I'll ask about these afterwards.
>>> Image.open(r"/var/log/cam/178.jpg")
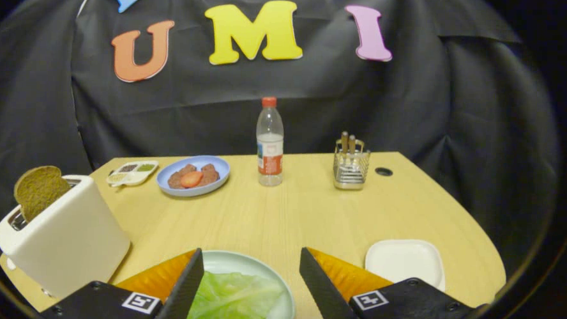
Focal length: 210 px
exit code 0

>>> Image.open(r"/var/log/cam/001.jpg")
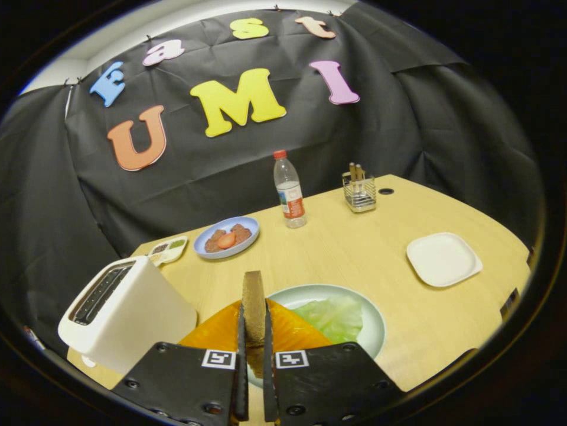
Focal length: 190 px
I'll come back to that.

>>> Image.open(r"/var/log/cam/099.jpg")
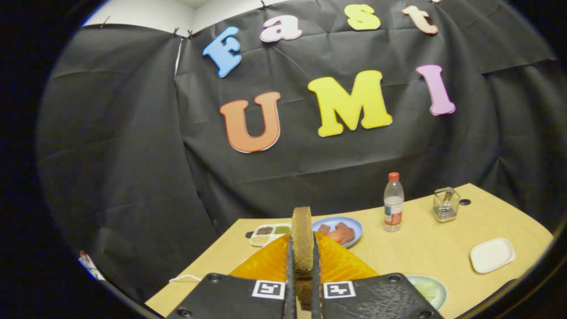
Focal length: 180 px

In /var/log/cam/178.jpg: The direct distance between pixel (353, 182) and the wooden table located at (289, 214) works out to 19.0 cm.
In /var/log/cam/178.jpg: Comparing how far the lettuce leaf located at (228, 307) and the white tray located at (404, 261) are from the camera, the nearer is the lettuce leaf.
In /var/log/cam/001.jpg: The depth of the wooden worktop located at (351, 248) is 38.6 cm.
